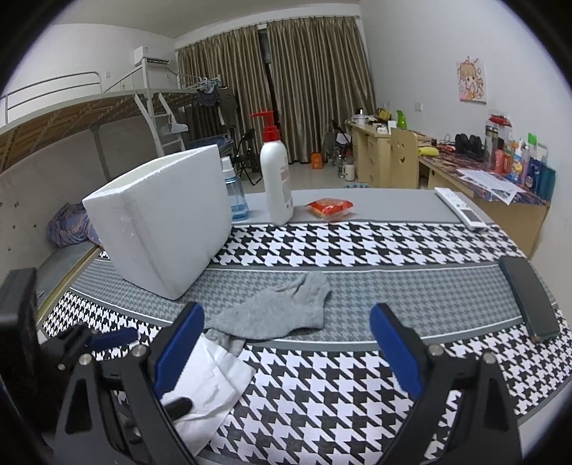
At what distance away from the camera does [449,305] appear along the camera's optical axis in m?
0.197

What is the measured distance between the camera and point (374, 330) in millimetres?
105

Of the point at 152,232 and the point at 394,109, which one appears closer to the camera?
the point at 152,232

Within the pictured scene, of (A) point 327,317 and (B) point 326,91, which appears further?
(B) point 326,91

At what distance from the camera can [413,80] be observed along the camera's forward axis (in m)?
1.453

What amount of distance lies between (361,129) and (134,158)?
289.2cm

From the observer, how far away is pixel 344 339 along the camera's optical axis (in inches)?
7.68

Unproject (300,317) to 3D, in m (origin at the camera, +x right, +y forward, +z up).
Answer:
(0.014, 0.213, -0.074)

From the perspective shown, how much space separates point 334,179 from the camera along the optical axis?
2.777 metres

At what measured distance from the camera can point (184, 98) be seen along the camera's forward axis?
232.9cm

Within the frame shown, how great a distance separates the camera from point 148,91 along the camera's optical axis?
1.335m

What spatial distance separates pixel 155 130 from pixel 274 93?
8.325 ft

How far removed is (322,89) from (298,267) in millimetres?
3715

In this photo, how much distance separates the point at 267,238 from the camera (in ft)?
1.195

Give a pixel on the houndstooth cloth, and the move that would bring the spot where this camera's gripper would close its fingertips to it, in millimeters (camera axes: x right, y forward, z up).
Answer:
(322, 386), offset (29, 28, -86)

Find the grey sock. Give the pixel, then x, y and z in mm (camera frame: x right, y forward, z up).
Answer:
[275,311], at (-12, 228, -73)

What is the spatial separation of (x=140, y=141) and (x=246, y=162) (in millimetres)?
1723

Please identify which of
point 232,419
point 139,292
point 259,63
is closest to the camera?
point 232,419

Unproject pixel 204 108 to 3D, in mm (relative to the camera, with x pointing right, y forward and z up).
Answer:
(-1505, 3255, 2460)
